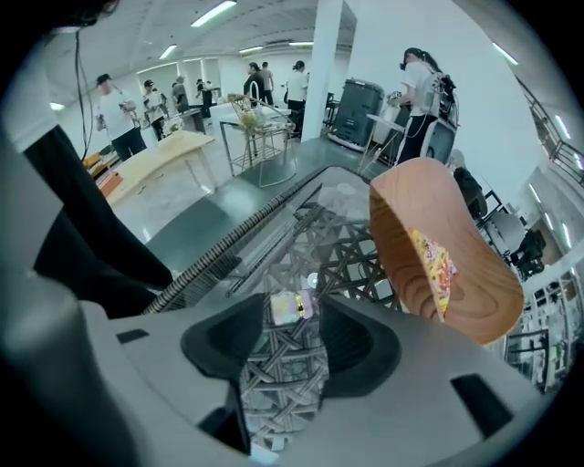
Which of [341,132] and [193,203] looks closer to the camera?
[193,203]

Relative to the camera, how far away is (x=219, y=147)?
1956mm

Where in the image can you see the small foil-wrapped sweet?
[289,306]

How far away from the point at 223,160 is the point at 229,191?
34.81 inches

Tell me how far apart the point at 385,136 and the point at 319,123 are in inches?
47.94

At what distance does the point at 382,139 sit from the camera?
1944 mm

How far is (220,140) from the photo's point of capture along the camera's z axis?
2.16 metres

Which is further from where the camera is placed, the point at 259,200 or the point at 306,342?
the point at 259,200

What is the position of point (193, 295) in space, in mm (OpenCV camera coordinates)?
(-109, 75, 128)

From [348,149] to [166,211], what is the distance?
2.57 metres

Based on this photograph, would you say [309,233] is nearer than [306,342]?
No

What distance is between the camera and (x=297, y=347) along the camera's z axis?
0.11 m

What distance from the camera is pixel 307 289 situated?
0.469ft

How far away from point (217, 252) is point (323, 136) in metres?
2.75

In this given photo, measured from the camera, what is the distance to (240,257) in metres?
0.16

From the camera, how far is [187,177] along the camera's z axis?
1369mm

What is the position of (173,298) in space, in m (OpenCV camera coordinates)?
(-0.125, 0.074, 0.111)

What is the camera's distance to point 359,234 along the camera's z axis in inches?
7.39
